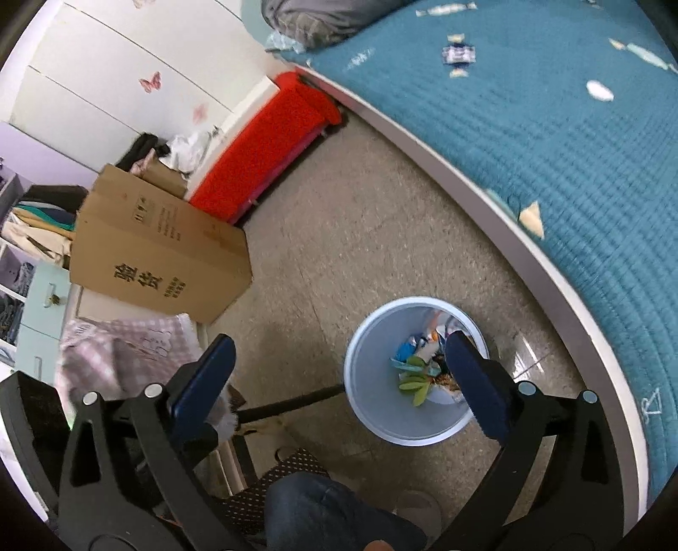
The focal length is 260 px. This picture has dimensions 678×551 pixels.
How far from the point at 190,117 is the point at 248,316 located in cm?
109.2

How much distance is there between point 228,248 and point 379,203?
2.350ft

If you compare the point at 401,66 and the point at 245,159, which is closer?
the point at 401,66

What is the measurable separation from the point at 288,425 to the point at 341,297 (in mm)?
503

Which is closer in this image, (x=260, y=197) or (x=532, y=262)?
(x=532, y=262)

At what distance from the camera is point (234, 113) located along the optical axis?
3.530 ft

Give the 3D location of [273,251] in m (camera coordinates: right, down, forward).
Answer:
(-0.295, -0.041, 1.121)

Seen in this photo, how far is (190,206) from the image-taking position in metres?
1.066

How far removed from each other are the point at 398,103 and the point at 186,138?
1.194 m

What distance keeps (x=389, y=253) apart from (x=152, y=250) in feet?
2.849

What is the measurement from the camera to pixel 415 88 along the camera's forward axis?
34.3cm

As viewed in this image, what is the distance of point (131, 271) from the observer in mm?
823

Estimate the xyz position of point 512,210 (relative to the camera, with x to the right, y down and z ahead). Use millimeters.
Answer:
(174, -52, 220)

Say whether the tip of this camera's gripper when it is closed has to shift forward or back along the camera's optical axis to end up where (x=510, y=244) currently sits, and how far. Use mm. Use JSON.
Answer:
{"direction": "forward", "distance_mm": 140}

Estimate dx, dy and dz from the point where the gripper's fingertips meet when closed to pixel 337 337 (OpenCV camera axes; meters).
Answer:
(-0.009, 0.199, 0.660)

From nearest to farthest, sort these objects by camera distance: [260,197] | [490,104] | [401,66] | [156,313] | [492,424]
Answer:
1. [492,424]
2. [490,104]
3. [401,66]
4. [156,313]
5. [260,197]

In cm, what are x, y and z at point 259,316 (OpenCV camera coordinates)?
(-33.8, 23.0, 104.2)

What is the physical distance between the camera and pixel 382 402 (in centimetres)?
44.9

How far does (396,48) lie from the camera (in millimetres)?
417

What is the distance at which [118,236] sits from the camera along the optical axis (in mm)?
697

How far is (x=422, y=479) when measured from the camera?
0.488 m

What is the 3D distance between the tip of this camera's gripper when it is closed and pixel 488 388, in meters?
0.077

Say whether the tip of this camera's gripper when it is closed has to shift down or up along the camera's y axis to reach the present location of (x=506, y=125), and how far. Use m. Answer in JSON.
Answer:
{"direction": "up", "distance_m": 0.197}

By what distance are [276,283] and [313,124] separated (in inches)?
28.33

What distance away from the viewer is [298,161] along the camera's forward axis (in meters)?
1.250

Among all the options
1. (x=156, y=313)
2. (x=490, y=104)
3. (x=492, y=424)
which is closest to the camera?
(x=492, y=424)

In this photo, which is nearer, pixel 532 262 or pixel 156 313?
pixel 532 262
